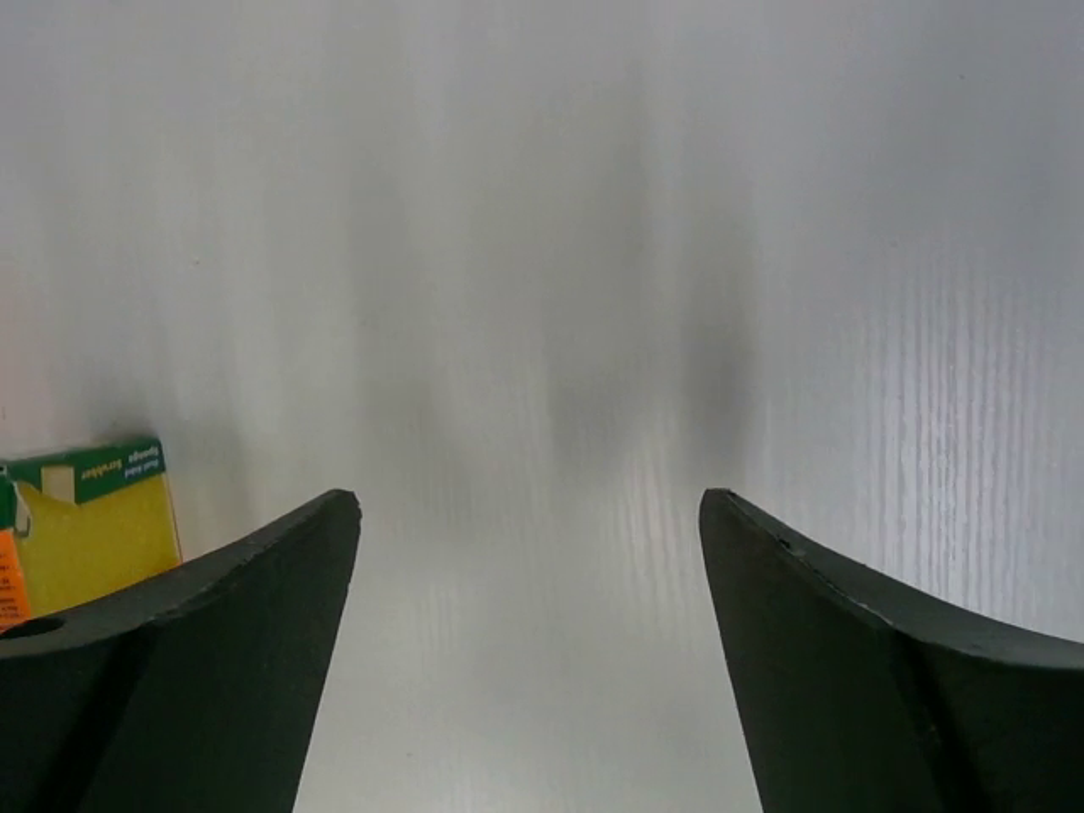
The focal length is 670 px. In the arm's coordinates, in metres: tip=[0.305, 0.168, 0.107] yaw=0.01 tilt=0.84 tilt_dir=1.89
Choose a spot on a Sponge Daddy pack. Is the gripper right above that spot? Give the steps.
Sponge Daddy pack: pixel (88, 529)
Going straight down, the gripper lands at: (611, 449)
Gap right in the picture ≈ -0.203 m
Gap up in the picture ≈ -0.038 m
Picture right, in the arm's axes = (cos(yaw), sin(yaw)) = (cos(0.01), sin(0.01)) = (1.000, 0.010)
Picture up, in the arm's axes = (-sin(yaw), cos(yaw)) = (-0.010, 1.000)
Move = gap right × picture right + gap up × picture up = -0.203 × (1.000, 0.010) + (-0.038) × (-0.010, 1.000) = (-0.203, -0.040) m
Goal = tip + move = (0.305, 0.168) + (-0.203, -0.040) = (0.102, 0.128) m
Distance to move = √((-0.203)² + (-0.040)²) = 0.207 m
Lined up (within 0.02 m)? 0.207 ≥ 0.02, so no
